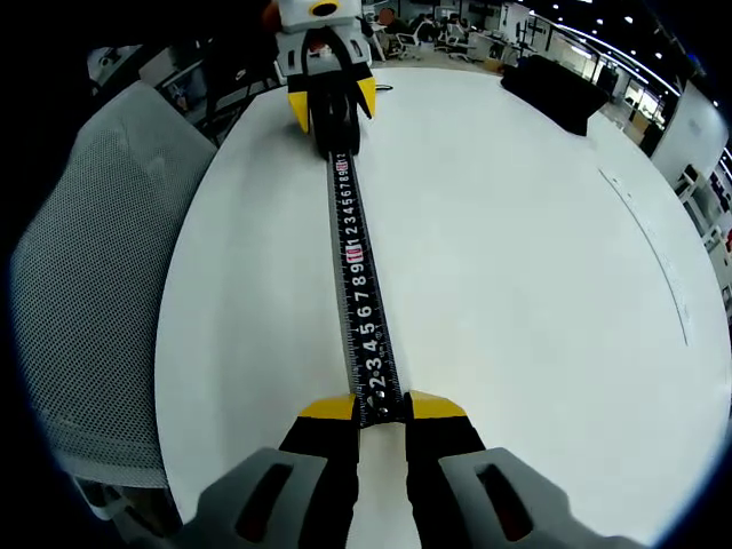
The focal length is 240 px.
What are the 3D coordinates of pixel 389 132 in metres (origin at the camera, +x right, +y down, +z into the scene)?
(0.016, -0.175, 0.248)

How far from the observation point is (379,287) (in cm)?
15.0

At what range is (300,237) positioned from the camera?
0.591 ft

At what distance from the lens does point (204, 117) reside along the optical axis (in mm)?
724

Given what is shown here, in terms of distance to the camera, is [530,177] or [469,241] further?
[530,177]

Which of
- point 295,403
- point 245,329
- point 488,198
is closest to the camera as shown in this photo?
point 295,403

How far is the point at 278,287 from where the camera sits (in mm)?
161

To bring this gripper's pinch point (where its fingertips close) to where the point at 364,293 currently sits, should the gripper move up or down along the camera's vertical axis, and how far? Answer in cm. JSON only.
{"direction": "up", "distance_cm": 5.4}

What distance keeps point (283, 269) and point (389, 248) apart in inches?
3.09

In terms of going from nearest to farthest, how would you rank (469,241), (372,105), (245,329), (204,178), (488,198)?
(245,329) < (469,241) < (488,198) < (372,105) < (204,178)

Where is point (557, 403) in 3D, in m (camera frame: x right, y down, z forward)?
(0.120, 0.081, 0.111)

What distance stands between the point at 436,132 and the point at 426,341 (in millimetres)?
243

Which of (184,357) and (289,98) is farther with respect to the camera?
(289,98)

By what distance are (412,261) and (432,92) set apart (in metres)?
0.361

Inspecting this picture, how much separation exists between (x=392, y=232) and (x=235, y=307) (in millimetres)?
129

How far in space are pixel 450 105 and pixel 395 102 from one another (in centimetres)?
8.5

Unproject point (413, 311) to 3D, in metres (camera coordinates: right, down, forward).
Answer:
(0.023, 0.019, 0.148)

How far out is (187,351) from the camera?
0.140 m

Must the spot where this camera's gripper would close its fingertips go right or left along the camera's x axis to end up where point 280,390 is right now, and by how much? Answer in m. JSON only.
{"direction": "left", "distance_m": 0.062}

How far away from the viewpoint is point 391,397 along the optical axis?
0.377ft

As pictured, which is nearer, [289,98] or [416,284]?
[416,284]

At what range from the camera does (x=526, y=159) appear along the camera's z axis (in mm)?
221

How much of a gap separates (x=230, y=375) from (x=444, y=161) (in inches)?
10.25

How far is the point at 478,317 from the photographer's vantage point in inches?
5.65

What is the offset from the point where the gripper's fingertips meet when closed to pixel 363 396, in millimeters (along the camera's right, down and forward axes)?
(-10, -2, -10)

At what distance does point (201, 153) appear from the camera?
26.1 cm

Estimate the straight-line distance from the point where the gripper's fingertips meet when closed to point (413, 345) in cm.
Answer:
3.2
